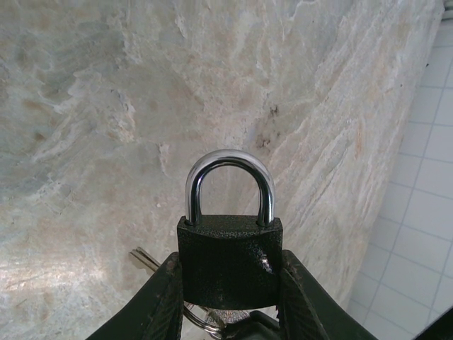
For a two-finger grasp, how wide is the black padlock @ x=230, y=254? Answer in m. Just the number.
0.033
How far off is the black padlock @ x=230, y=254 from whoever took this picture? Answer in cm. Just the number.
8.6
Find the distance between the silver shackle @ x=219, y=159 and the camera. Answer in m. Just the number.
0.088
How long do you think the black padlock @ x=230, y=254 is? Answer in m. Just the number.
0.051
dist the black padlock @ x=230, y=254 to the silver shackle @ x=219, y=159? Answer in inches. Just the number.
1.2
